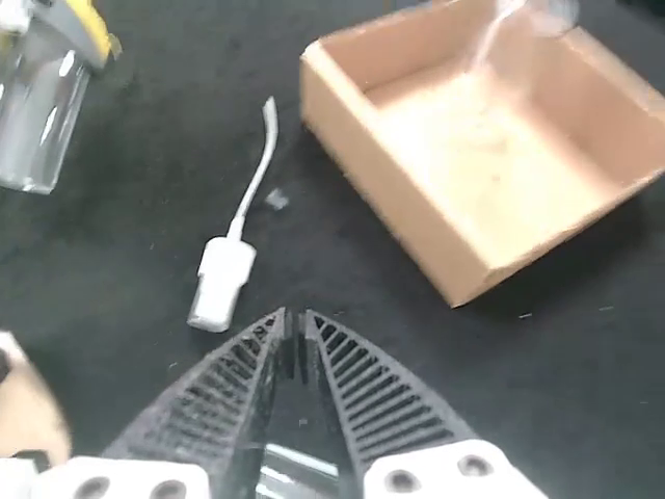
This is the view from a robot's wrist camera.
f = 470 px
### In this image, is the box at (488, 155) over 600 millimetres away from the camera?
no

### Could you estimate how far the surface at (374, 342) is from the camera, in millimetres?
approximately 237 millimetres

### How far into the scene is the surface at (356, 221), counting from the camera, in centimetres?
approximately 26.6 centimetres

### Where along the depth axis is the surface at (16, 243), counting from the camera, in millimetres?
approximately 239 millimetres

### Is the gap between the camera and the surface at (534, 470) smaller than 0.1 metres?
no

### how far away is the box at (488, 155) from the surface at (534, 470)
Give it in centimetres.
approximately 17.4 centimetres

